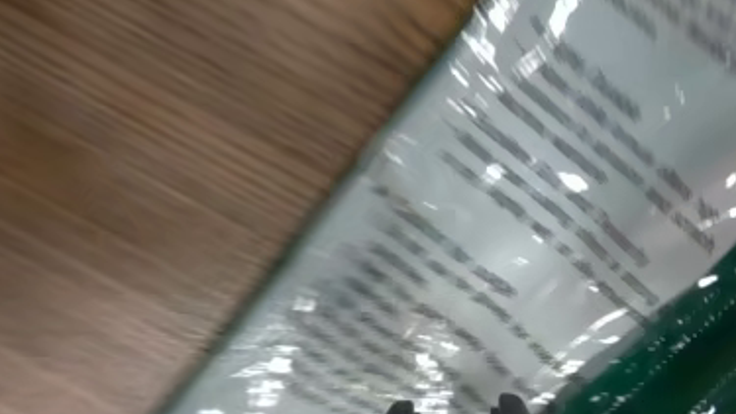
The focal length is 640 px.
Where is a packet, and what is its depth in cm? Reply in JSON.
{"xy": [727, 2], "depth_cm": 8.8}
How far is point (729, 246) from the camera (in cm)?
9.4
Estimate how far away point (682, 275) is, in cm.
9.6
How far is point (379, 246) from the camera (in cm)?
10.1
